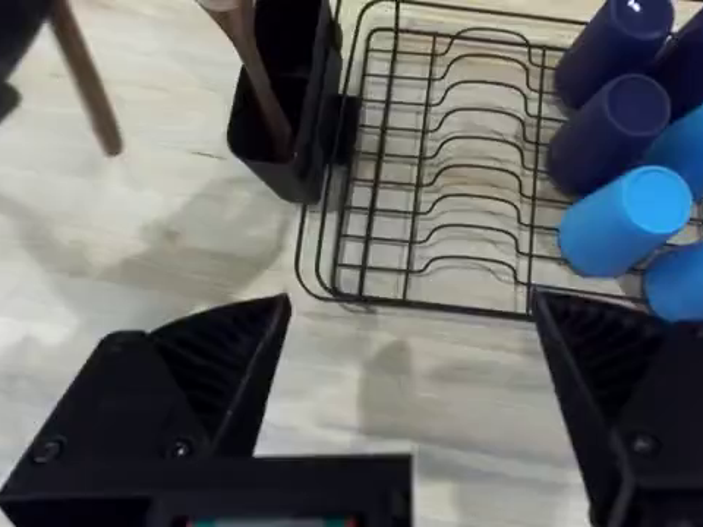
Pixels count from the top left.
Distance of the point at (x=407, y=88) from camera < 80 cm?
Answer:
yes
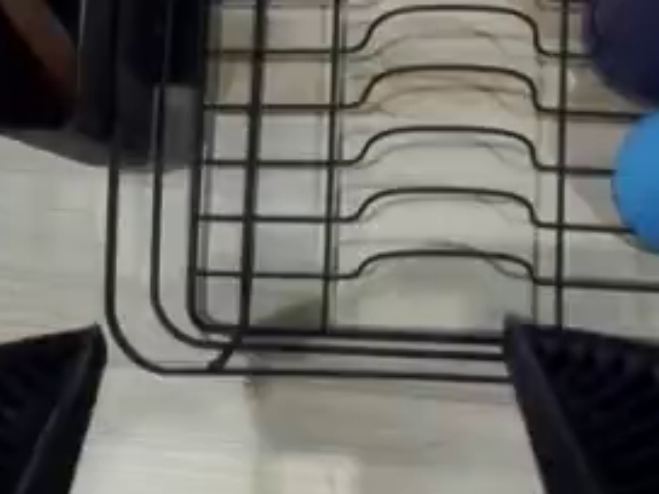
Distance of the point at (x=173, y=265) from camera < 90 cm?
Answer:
yes
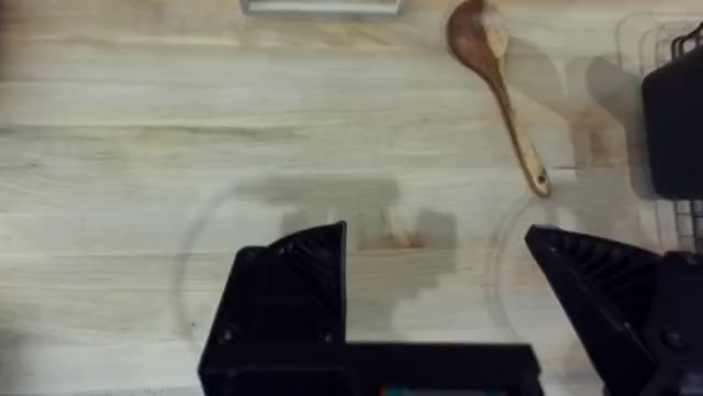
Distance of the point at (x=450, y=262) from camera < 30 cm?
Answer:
no
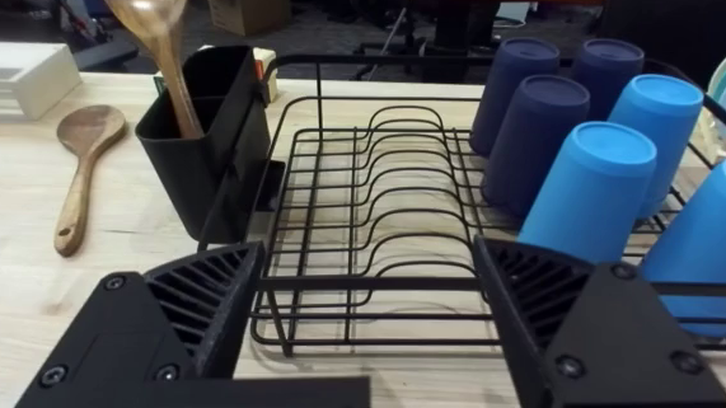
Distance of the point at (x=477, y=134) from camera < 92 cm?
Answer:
yes
